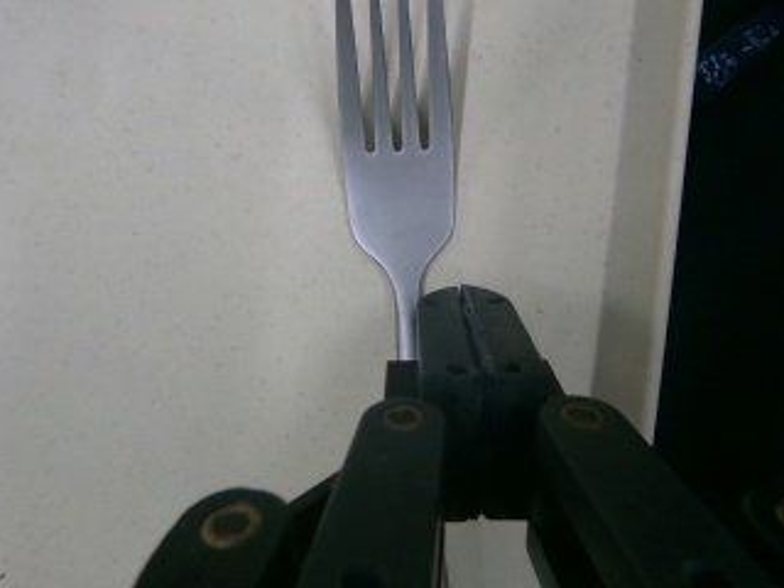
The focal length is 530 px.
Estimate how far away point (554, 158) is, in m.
0.118
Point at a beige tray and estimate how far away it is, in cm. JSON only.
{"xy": [143, 302], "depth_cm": 11.7}
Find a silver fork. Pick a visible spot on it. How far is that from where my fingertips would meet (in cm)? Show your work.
Where the fingertips would meet: pixel (461, 329), depth ≈ 11.4 cm
Silver fork: pixel (400, 177), depth ≈ 11.7 cm
Forward = object depth − fingertip depth = 11.7 − 11.4 = 0.3 cm
Right of the fingertips ≈ -1.3 cm
Down from the fingertips ≈ -3.3 cm
Straight-line distance = √(forward² + right² + down²) = √(0.3² + (-1.3)² + (-3.3)²) = 3.6 cm
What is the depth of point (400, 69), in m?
0.117
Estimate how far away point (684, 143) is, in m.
0.104
